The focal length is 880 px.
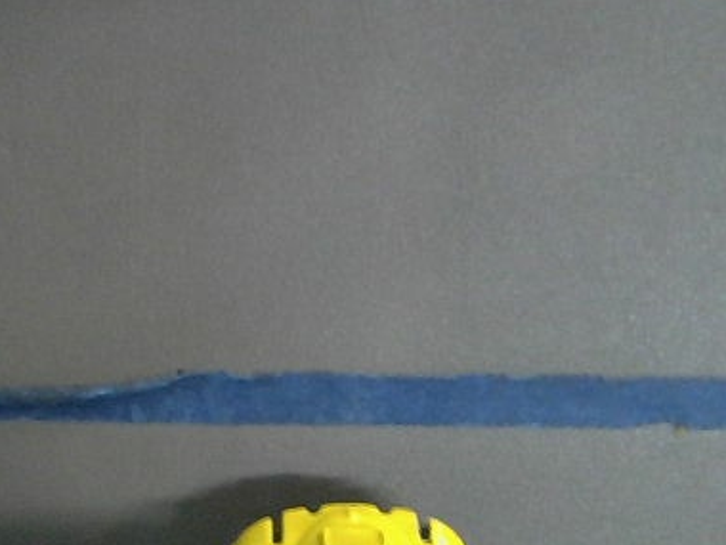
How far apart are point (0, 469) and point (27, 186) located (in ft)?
0.17

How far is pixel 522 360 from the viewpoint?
16.7cm

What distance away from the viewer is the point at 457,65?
16.2cm

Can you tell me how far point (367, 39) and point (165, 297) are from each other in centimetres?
5.8

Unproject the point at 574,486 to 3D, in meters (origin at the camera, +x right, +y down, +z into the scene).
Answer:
(0.039, 0.040, 0.170)

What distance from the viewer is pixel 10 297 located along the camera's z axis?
152 millimetres

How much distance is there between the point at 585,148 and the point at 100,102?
88 mm

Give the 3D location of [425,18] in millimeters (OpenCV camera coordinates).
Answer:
(11, -45, 160)

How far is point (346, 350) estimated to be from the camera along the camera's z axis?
16.2 centimetres

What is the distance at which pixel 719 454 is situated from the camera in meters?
0.17

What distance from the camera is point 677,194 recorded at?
169mm

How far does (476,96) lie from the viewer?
0.16 meters

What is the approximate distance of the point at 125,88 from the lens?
0.15 metres

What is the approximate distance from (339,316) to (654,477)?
0.221 ft

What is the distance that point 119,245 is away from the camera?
154 millimetres

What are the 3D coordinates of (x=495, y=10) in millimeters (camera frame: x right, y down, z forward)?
(23, -47, 162)

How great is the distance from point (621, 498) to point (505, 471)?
23mm

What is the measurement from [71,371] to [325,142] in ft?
0.20
